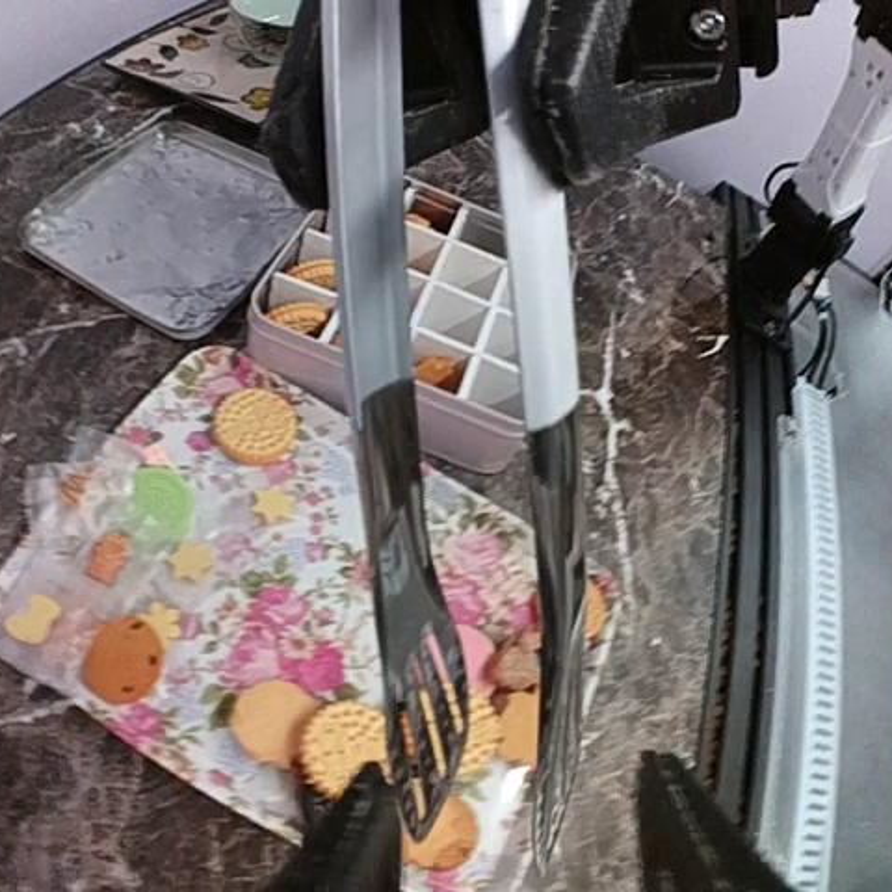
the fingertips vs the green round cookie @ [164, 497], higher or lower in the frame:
lower
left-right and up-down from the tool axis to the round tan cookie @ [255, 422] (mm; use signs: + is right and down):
(-145, 38)
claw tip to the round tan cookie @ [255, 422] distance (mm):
295
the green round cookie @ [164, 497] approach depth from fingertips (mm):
201
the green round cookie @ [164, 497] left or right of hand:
left
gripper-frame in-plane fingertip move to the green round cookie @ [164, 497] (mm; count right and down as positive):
(-182, 58)
